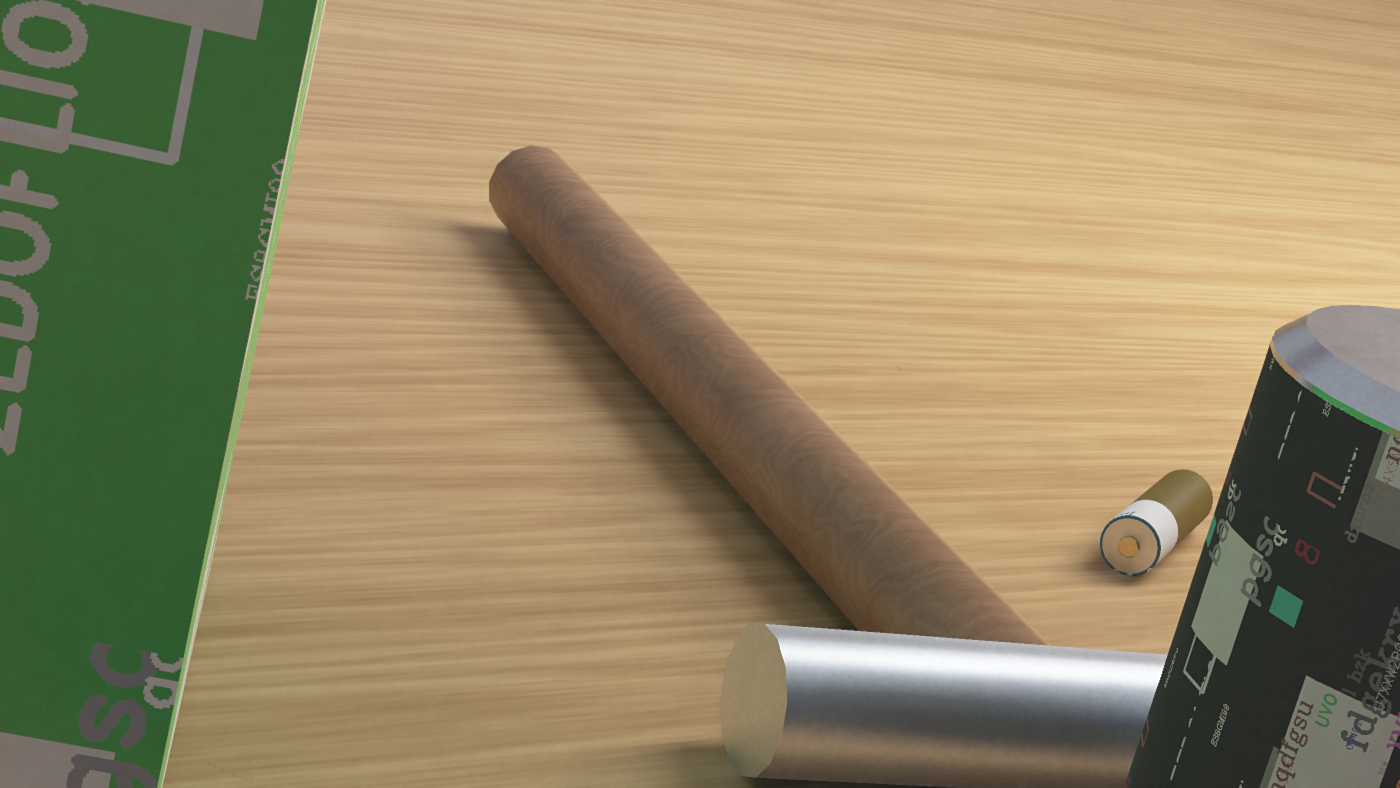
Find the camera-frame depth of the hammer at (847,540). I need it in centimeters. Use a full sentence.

The hammer at (847,540) lies at roughly 53.2 centimetres from the camera.

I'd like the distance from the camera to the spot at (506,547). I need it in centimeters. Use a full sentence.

Looking through the camera, the spot at (506,547) is about 53.5 centimetres away.

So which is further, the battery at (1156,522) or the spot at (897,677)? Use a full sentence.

Given the battery at (1156,522) and the spot at (897,677), the farther one from the lens is the battery at (1156,522).

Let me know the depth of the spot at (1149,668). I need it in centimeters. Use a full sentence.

The distance from the camera to the spot at (1149,668) is 48.6 centimetres.

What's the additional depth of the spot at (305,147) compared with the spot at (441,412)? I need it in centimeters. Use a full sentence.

Subtracting the depth of the spot at (441,412) from that of the spot at (305,147) gives 18.7 centimetres.

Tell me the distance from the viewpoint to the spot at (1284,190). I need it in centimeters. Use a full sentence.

The camera's distance to the spot at (1284,190) comes out to 110.7 centimetres.

